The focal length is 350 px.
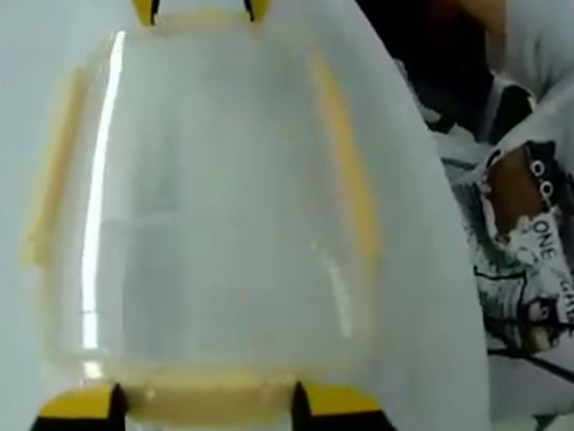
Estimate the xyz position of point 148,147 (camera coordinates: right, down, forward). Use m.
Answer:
(-0.085, -0.044, 0.200)

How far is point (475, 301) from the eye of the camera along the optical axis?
248 millimetres

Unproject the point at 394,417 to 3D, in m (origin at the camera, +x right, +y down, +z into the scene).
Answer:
(0.083, 0.136, 0.203)

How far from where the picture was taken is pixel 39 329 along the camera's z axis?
0.176 metres

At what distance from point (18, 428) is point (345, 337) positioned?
225 mm

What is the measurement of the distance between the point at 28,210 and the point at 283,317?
0.666 feet

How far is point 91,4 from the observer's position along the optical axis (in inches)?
12.21

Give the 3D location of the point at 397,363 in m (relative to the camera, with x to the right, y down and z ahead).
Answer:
(0.083, 0.100, 0.217)

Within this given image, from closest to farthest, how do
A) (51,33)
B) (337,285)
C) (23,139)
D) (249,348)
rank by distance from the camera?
(249,348) → (337,285) → (23,139) → (51,33)

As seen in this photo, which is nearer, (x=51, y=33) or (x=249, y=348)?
(x=249, y=348)

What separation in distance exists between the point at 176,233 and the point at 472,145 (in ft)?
1.886

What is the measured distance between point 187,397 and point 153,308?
0.073 meters

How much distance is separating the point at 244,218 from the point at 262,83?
0.104 m

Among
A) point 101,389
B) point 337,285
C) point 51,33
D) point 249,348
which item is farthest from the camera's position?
point 51,33

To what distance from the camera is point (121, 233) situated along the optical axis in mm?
175

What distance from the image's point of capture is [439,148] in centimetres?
52.4

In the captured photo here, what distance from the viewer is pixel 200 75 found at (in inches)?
8.73

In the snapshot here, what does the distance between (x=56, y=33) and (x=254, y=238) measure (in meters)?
0.336

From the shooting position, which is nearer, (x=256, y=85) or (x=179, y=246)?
(x=179, y=246)

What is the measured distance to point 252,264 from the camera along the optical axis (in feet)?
0.594

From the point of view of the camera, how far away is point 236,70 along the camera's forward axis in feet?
0.753

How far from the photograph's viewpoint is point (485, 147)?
572 millimetres

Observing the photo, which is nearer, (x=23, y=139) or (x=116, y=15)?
(x=23, y=139)
